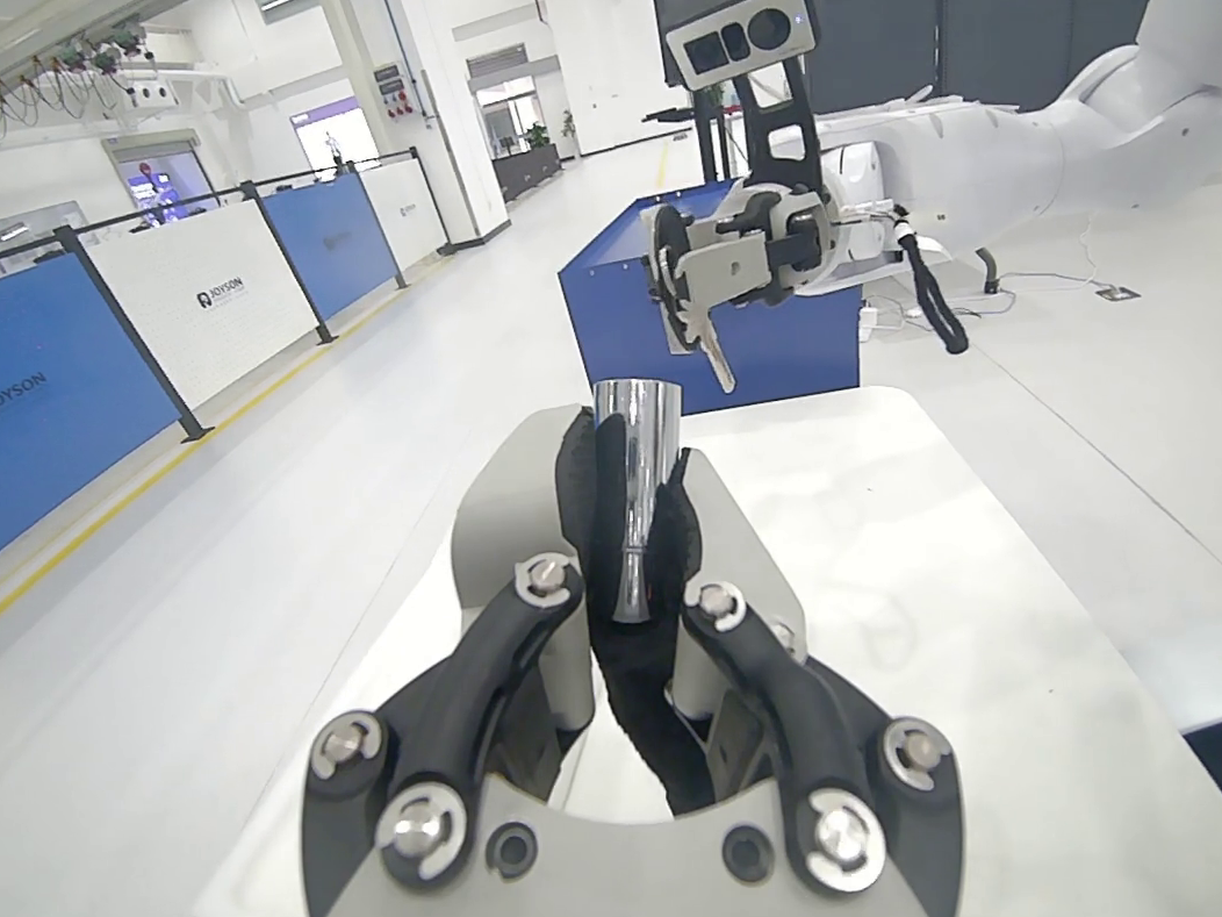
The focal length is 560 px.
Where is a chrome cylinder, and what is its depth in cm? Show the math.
Pixel: (647, 406)
Opposite edges: (637, 379), (637, 622)
Size in pixels = 622 − 379 = 243 px
Physical size ≈ 4.9 cm
Distance from the camera = focal length × physical size / size in pixels = 560 × 4.9 / 243 = 11.3 cm
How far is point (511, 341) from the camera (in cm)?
325.6
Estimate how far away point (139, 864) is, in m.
1.017
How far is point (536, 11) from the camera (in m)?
6.314
